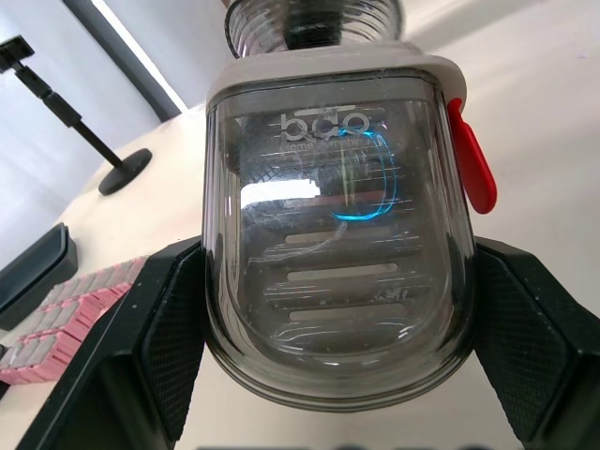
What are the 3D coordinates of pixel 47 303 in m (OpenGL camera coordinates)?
(-0.237, -0.074, -0.337)

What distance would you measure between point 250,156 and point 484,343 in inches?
2.75

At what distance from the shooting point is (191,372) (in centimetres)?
8.1

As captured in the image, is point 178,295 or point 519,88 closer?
point 178,295

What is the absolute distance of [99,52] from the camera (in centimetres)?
95.4

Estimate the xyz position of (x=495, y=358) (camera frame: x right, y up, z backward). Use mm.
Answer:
(41, -29, -78)

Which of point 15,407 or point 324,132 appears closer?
point 324,132

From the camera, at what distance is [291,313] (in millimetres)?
82

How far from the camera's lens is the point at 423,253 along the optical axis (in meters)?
0.082

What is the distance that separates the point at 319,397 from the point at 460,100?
3.21 inches

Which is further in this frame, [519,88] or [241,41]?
[519,88]

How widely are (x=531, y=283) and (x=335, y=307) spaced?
0.039 m

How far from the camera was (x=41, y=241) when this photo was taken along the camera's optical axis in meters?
0.466

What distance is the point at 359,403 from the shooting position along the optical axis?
0.078 meters

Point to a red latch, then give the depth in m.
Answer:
[473, 159], 0.097 m

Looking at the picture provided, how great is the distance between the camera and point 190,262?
8.3 cm

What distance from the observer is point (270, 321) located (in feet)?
0.265

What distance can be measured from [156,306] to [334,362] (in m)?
0.038
